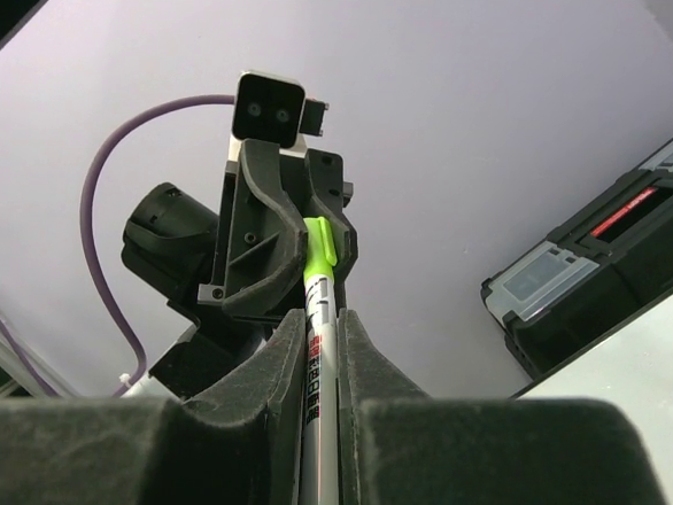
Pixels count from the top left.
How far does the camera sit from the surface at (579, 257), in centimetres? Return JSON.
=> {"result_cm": 53.0}
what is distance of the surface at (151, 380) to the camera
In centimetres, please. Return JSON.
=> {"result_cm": 35.7}
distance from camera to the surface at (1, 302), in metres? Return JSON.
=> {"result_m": 0.724}
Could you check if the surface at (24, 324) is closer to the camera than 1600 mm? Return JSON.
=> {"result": true}
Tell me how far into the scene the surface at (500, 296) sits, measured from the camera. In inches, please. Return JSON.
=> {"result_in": 23.2}
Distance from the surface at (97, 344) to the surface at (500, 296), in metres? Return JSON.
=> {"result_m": 0.632}
